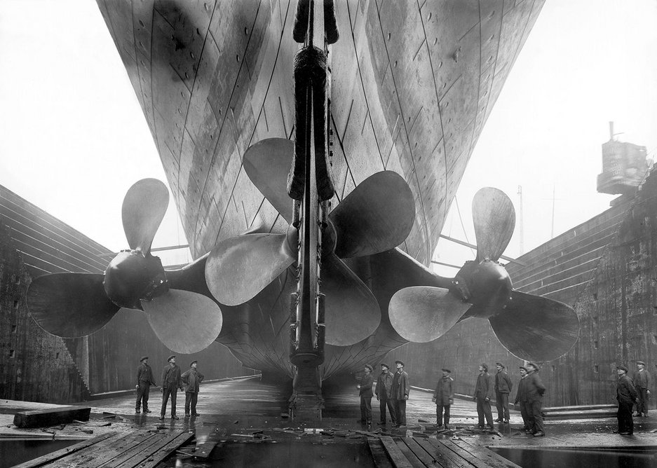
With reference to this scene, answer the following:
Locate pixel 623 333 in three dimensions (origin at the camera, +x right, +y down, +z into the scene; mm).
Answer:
(5786, 1959, 10211)

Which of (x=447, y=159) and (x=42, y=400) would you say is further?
(x=42, y=400)

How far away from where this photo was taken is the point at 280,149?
5.05 m

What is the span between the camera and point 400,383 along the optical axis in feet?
26.0

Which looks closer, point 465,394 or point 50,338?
point 50,338

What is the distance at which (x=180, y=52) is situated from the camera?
5910 millimetres

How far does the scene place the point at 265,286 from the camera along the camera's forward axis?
5.33 metres

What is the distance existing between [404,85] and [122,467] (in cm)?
476

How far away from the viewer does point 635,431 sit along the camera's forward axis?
7.43 meters

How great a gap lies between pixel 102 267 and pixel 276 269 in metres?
12.3

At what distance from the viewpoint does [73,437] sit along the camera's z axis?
20.4 feet

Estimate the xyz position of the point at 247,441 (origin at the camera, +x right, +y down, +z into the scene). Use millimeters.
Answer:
(-979, 2515, 6324)

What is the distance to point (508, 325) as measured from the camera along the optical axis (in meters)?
6.17

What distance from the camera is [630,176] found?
11.9 meters

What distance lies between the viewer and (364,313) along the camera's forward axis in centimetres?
554

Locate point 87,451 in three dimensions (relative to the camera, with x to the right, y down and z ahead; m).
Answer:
(-2.36, 2.14, 5.12)

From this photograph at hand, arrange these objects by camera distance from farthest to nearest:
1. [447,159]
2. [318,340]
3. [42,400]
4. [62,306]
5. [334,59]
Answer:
[42,400] > [447,159] > [62,306] > [334,59] > [318,340]

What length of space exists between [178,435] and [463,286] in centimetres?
374

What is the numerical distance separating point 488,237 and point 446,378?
10.2ft

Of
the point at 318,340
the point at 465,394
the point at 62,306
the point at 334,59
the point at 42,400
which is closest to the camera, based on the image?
the point at 318,340

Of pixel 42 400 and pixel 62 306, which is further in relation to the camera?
pixel 42 400

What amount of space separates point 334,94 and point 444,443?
157 inches

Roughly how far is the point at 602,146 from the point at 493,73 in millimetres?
6558
